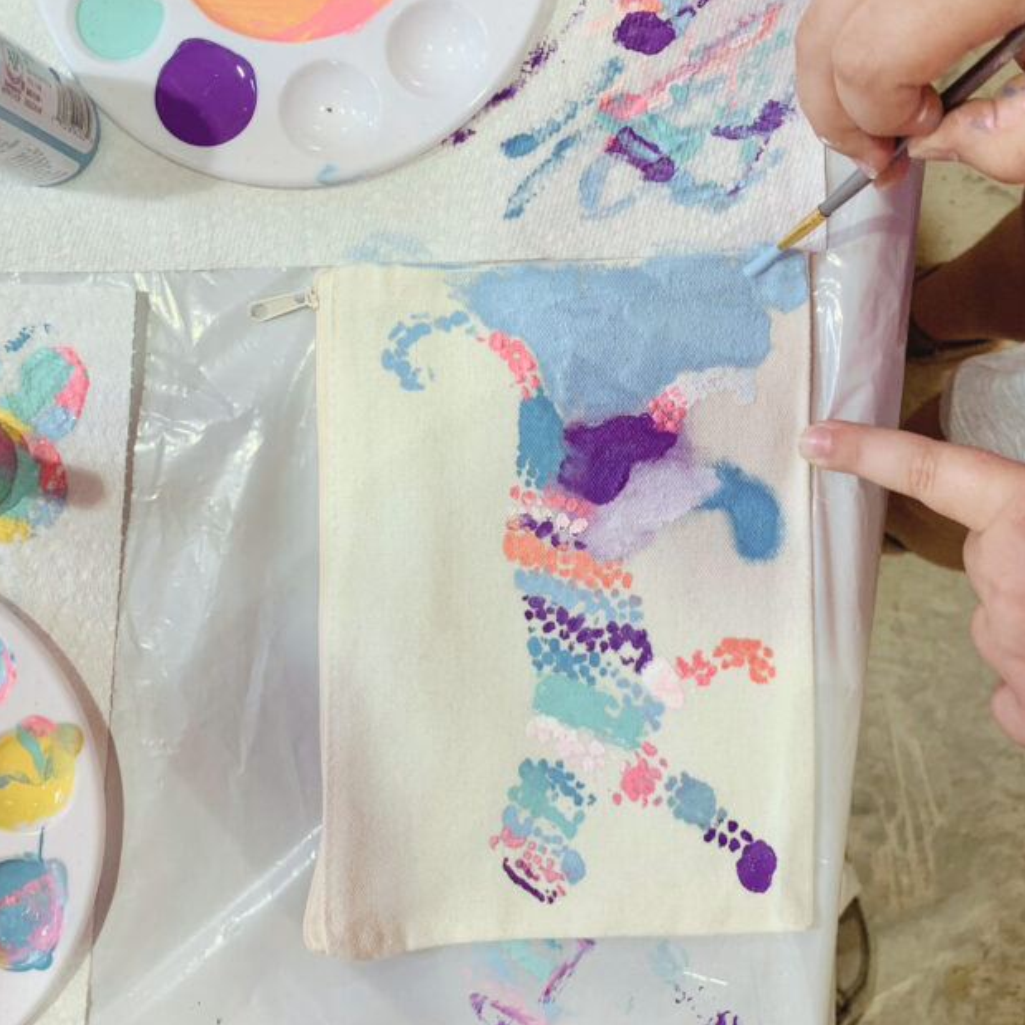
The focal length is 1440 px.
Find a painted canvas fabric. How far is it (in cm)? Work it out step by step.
Pixel: (562, 601)
Edges: (550, 938), (577, 265)
Apparent span = √((577 - 550)² + (938 - 265)²) = 674 px
Physical span ≈ 21.3 cm
Depth = focal length × physical span / apparent span = 1440 × 21.3 / 674 = 45.5 cm
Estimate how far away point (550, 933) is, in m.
0.449
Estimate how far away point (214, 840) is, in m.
0.464
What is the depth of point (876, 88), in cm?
37.2
